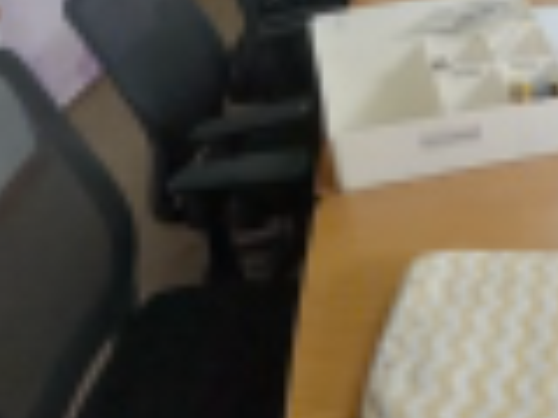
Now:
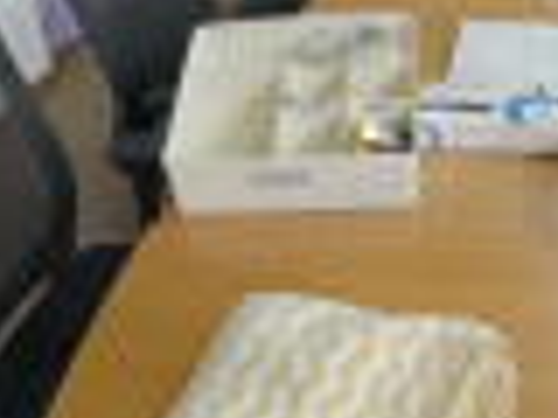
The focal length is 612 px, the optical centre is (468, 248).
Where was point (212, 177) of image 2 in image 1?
[380, 146]
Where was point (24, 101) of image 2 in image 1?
[68, 140]
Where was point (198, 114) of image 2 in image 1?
[340, 94]
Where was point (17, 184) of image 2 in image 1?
[77, 232]
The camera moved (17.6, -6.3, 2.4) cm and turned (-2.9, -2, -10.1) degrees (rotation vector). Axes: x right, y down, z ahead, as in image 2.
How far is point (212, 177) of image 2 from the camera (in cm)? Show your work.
In image 1: (380, 146)
Lens distortion: too large to triangulate
Estimated depth ≈ 47.6 cm
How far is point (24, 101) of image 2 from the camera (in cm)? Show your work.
In image 1: (68, 140)
Lens distortion: too large to triangulate
Estimated depth ≈ 75.9 cm
